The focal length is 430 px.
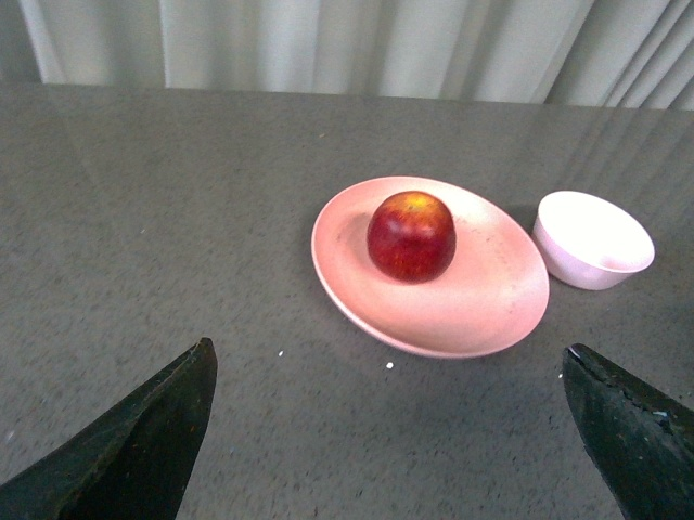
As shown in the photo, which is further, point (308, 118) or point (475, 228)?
point (308, 118)

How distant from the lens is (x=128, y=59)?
0.586 m

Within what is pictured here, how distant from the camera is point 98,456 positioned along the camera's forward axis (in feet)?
0.212

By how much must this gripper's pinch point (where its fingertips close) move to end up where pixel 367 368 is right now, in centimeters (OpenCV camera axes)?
(0.7, 5.8, 23.2)

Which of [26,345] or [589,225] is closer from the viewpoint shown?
[26,345]

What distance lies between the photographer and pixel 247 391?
1.010ft

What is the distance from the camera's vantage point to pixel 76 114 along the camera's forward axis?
1.714 ft

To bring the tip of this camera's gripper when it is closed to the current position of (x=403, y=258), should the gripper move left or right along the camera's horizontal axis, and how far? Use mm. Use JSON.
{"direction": "right", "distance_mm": 39}

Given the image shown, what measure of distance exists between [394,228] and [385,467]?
0.595 ft

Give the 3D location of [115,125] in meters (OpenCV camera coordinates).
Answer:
(-0.278, -0.170, 0.517)

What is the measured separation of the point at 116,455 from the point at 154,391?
15mm

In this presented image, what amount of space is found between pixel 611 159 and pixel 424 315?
0.459m

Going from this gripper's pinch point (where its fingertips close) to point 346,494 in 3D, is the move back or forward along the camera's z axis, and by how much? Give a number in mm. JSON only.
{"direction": "forward", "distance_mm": 167}

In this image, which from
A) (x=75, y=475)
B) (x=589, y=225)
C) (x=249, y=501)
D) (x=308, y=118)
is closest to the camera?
(x=75, y=475)

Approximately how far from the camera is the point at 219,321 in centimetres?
34.5

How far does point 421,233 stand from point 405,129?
30.2 cm

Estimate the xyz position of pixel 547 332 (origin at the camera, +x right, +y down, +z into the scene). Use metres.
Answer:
(0.178, 0.058, 0.382)

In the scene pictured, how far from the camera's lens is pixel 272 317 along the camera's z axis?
353 mm

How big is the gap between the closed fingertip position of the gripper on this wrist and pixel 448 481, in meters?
0.224

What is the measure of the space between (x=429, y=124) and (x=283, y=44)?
0.233 metres

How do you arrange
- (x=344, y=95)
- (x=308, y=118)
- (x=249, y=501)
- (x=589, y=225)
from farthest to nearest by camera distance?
1. (x=344, y=95)
2. (x=308, y=118)
3. (x=589, y=225)
4. (x=249, y=501)

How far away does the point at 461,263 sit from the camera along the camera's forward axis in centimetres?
42.4

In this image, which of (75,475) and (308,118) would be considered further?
(308,118)

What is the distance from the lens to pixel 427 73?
0.651 metres

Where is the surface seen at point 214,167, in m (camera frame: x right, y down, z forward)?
(-0.148, -0.111, 0.484)

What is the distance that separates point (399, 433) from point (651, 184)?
0.538 meters

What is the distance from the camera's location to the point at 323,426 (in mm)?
297
